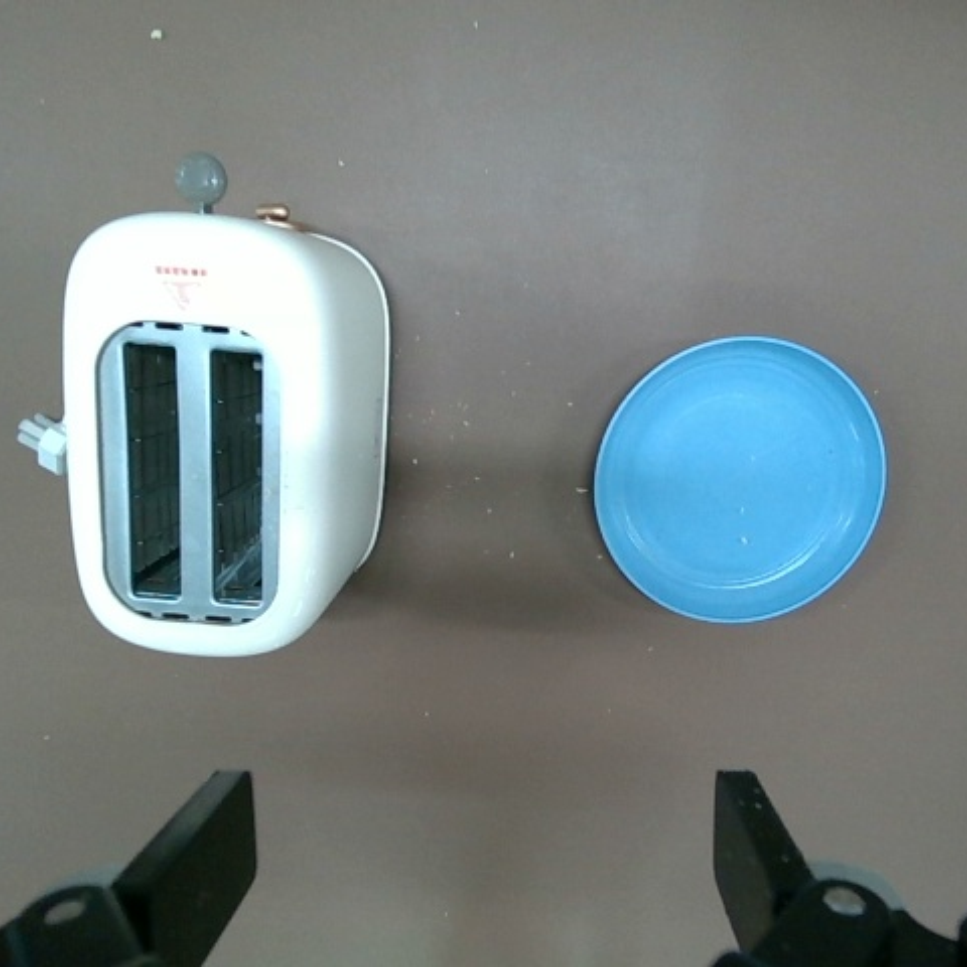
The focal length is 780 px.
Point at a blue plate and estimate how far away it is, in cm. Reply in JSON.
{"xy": [742, 464], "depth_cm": 54.3}
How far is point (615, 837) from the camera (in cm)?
61.5
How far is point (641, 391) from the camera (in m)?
0.513
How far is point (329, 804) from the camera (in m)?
0.605
